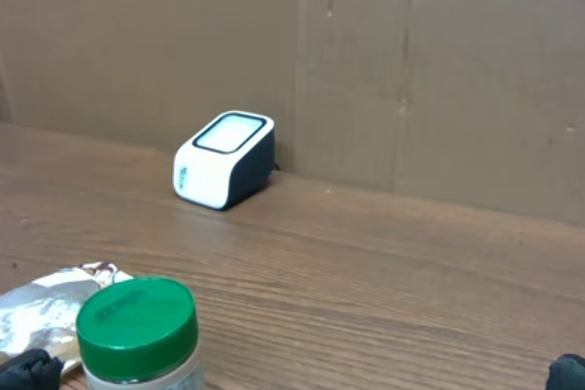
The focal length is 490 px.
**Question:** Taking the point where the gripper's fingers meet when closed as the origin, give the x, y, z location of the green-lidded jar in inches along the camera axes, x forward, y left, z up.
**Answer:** (6.7, 3.8, -1.4)

